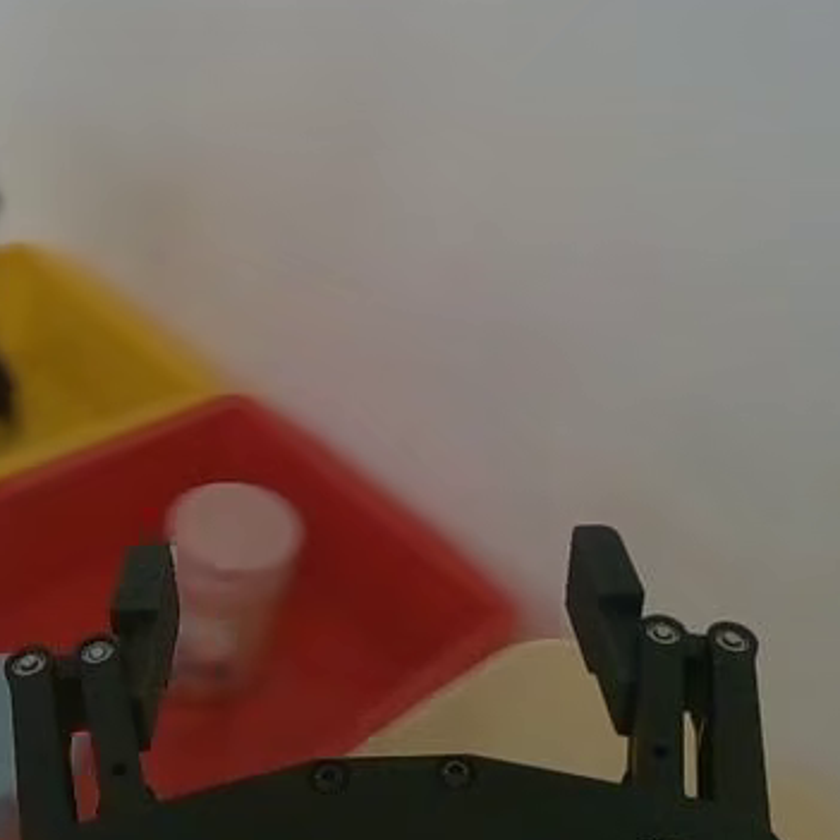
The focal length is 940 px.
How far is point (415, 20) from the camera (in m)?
0.36
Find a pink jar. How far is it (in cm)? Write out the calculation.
Pixel: (238, 532)
Edges: (236, 482), (239, 690)
Apparent span = sqrt((239 - 236)**2 + (690 - 482)**2) = 208 px
Real span ~ 8.4 cm
Depth = focal length * real span / apparent span = 940 * 8.4 / 208 = 38.0 cm
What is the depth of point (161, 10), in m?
0.45
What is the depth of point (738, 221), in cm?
30.0
